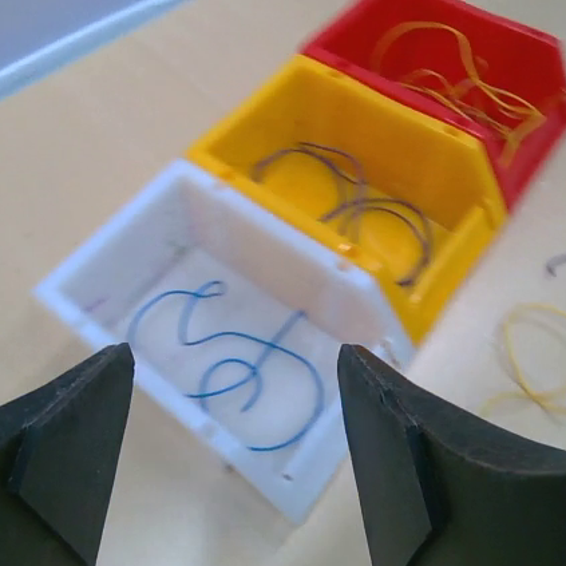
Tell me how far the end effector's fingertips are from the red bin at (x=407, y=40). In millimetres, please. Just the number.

367

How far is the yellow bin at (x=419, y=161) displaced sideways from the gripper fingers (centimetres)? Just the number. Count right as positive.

11.5

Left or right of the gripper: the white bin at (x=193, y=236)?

left

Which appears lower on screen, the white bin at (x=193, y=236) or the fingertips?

the fingertips

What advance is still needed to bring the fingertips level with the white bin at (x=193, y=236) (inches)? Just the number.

7.1

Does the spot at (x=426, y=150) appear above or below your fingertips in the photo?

above

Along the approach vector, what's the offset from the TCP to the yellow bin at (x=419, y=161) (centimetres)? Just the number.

20.6

